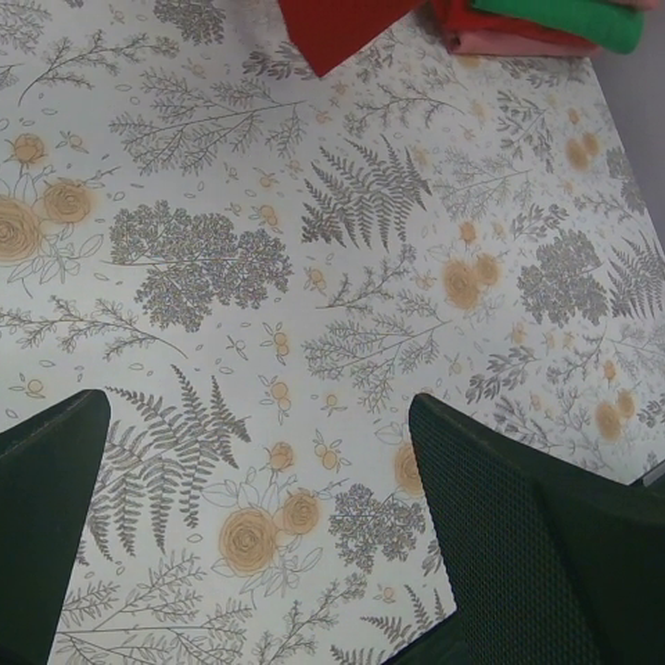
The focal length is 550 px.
Q: if the hand moves 6.1 inches straight ahead, does it still fall short of the red cloth near column 330, row 28
Return a boolean.
A: true
Q: Left of the end effector or right of it, where's the red cloth near column 330, row 28?
A: right
